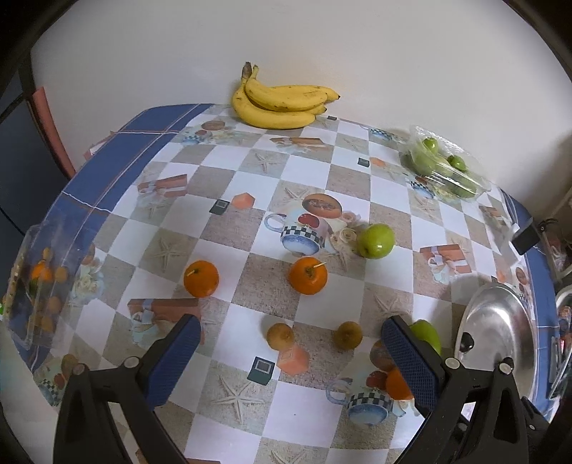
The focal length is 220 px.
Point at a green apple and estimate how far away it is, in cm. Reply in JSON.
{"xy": [375, 240], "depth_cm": 22.6}
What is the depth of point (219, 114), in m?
0.406
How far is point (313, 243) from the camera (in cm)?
25.6
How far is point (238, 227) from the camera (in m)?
0.259
